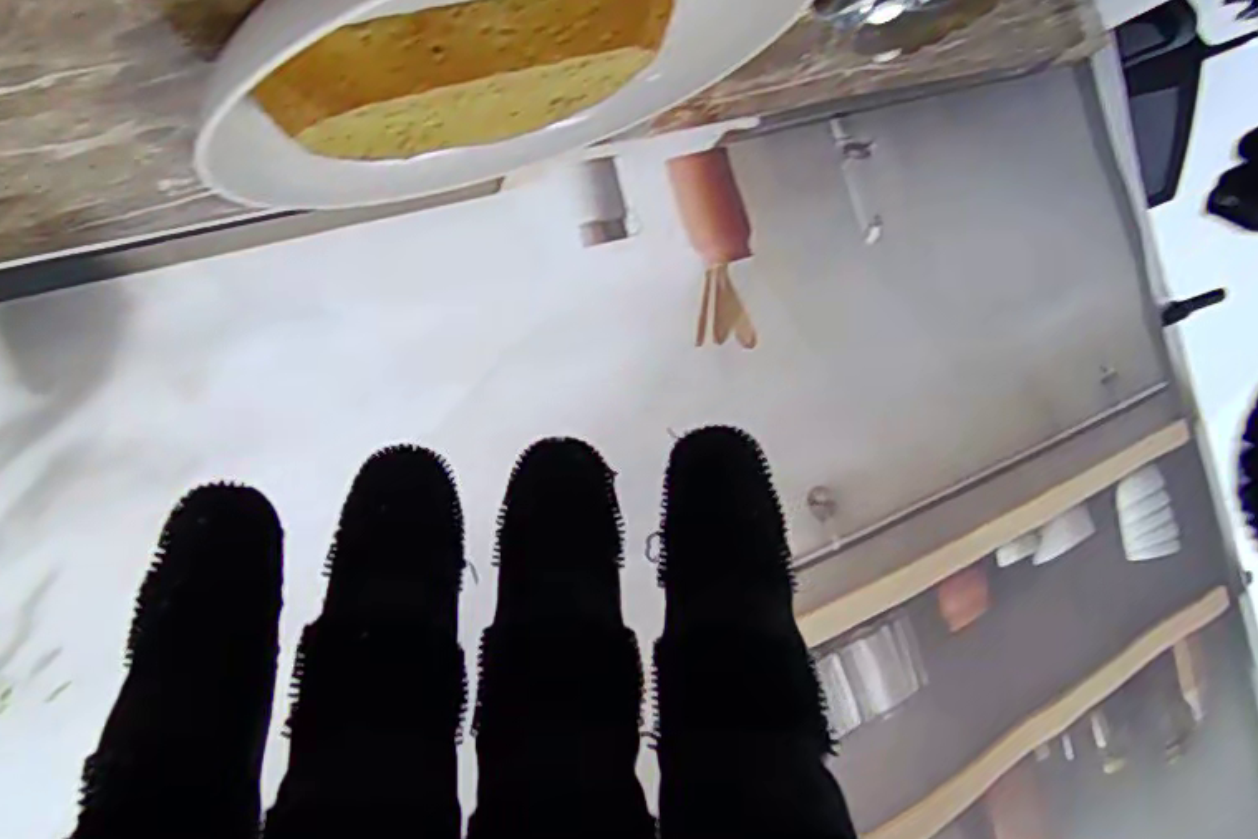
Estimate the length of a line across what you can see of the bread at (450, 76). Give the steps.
True span ≈ 16.0 cm
Endpoints: (266, 112), (661, 36)
Span in pixels = √((661 − 266)² + (112 − 36)²) = 402 px
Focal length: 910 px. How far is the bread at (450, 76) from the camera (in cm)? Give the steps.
Depth = focal length × true span ÷ span in pixels = 910 × 16.0 ÷ 402 = 36.2 cm
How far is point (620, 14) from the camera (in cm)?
35.5
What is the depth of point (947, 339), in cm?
91.2
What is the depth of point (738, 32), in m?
0.391
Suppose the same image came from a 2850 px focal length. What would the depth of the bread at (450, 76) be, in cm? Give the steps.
Depth = focal length × true span ÷ span in pixels = 2850 × 16.0 ÷ 402 = 113.4 cm
